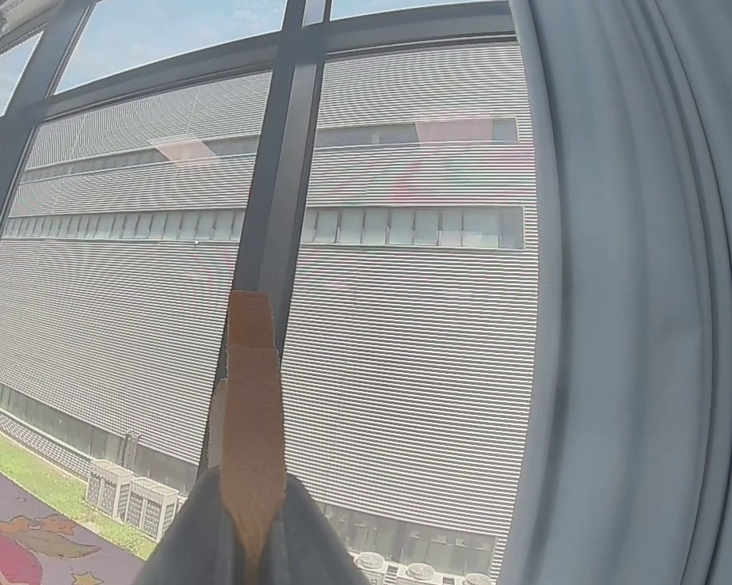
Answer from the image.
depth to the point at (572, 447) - 55.3 cm
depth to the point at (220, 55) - 111.3 cm
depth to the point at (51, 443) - 99.8 cm
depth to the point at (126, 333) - 102.1 cm
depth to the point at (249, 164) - 105.2 cm
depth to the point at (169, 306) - 100.9 cm
